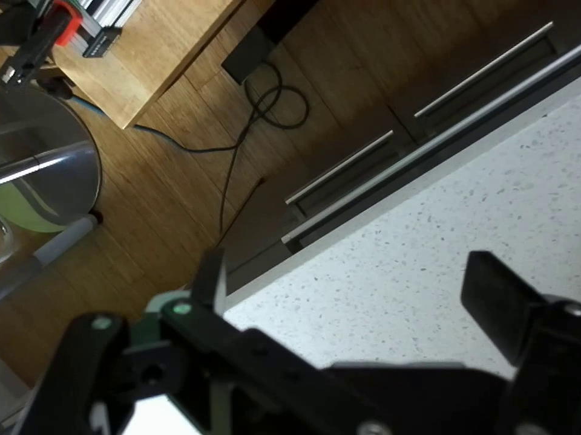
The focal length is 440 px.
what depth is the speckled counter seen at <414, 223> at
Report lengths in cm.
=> It's roughly 37.1cm from the lens.
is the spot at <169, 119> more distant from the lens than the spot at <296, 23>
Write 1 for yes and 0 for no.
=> 1
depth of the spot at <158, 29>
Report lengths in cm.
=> It's about 45.5cm away.
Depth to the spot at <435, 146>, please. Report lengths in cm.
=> About 42.6cm.
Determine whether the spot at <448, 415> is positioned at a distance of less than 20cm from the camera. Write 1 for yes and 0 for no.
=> 1
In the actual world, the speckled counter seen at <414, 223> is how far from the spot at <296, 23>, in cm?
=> It's about 87.4cm.
